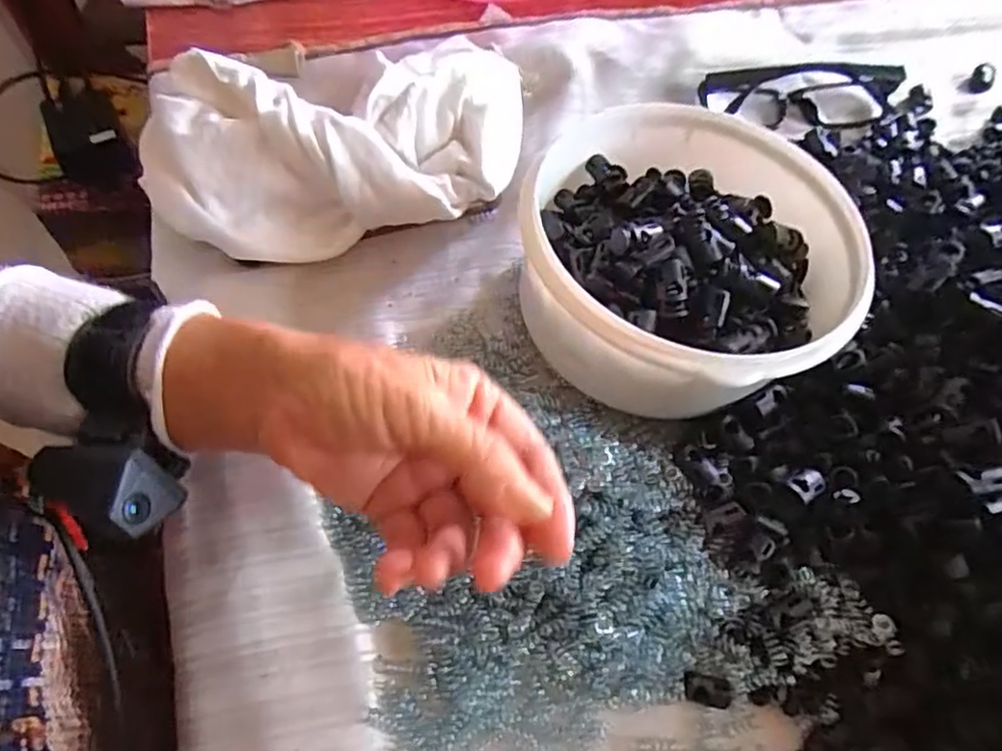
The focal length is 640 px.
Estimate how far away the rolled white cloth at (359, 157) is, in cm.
37.1
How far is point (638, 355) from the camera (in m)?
0.288
